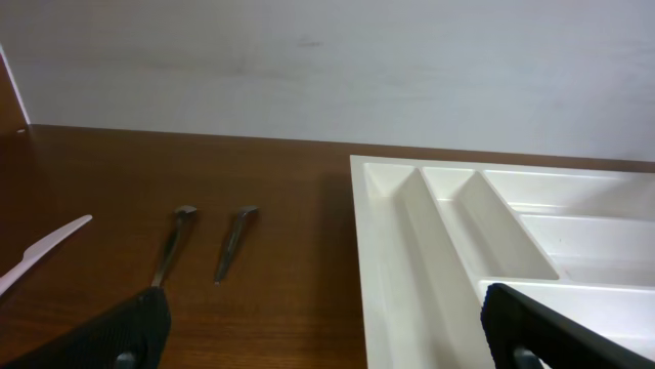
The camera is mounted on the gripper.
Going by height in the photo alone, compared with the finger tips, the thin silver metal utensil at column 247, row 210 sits higher.
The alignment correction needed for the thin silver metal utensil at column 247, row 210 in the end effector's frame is 10.3 centimetres left and 14.1 centimetres down.
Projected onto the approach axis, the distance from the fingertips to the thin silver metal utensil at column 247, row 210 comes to 29.1 centimetres.
